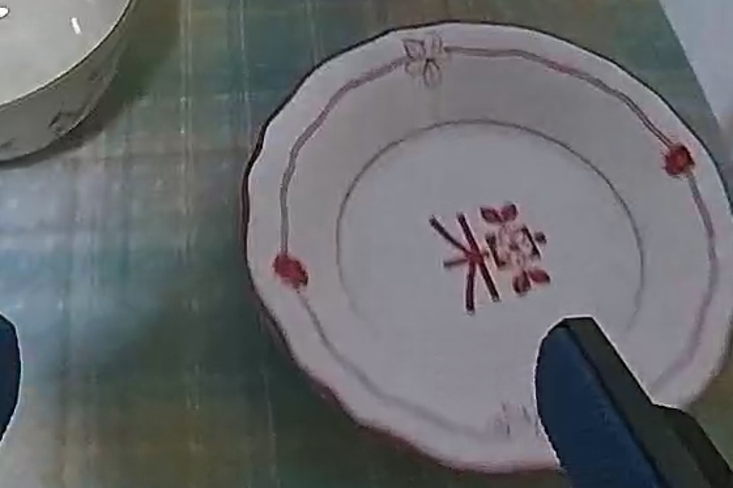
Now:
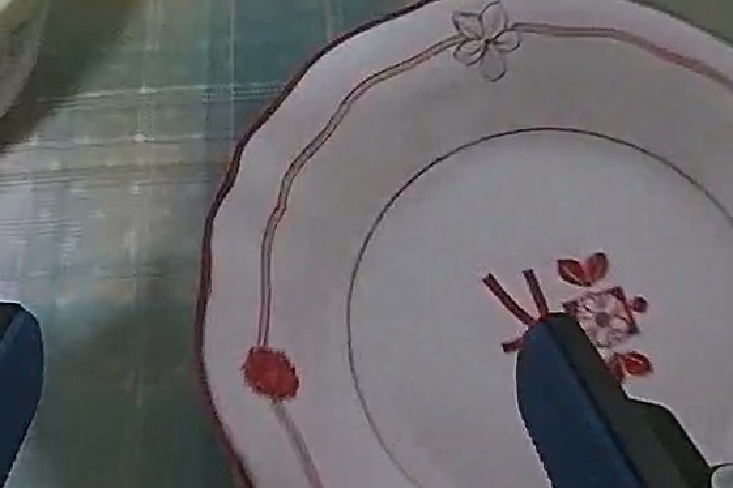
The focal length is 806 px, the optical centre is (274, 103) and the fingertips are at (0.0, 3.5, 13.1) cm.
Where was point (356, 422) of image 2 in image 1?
[345, 307]
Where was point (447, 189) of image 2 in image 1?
[401, 162]
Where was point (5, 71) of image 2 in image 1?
[100, 80]
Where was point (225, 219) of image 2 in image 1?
[253, 181]
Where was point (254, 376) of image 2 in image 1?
[280, 270]
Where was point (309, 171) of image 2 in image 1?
[306, 150]
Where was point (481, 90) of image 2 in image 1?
[424, 94]
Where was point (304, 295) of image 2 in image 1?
[308, 231]
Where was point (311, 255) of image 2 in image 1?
[311, 205]
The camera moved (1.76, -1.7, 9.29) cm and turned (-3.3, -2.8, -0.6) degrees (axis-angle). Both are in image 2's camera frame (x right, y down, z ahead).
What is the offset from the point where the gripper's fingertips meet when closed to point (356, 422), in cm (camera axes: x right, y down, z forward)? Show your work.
Same point in image 1: (345, 307)
Lens distortion: large, but it mostly cancels out here
Corrected for the turn = (345, 307) rotated by (3.3, 2.8, 0.6) degrees = (382, 260)
Shift in y = 260 − 422 = -162 px
Pixels from centre = 260 − 103 = 157 px
Depth = (focal length × move down − pixels from centre × move ahead) ÷ shift = (806 × (-1.7) − 157 × 9.29) ÷ (-162) = (-1370.2 − 1458.53) ÷ (-162) = -2828.73 ÷ (-162) = 17.5 cm
Right of the camera ≈ 1.9 cm
Down from the camera ≈ 7.4 cm
Offset = (right, down, depth) − fingertips = (1.9, 7.4, 17.5) − (0.0, 3.5, 13.1) = (1.9, 3.9, 4.4) cm
Is that point where the fingertips would close? no
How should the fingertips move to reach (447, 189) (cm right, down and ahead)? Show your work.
Same point in image 1: (401, 162)
Lens distortion: small
Corrected for the turn = (401, 162) rotated by (3.3, 2.8, 0.6) degrees = (441, 117)
Shift in y = 117 − 189 = -72 px
Pixels from centre = 117 − 103 = 14 px
Depth = (focal length × move down − pixels from centre × move ahead) ÷ shift = (806 × (-1.7) − 14 × 9.29) ÷ (-72) = (-1370.2 − 130.06) ÷ (-72) = -1500.26 ÷ (-72) = 20.8 cm
Right of the camera ≈ 4.6 cm
Down from the camera ≈ 2.3 cm
Offset = (right, down, depth) − fingertips = (4.6, 2.3, 20.8) − (0.0, 3.5, 13.1) = (4.6, -1.2, 7.7) cm
Is that point where the fingertips would close? no
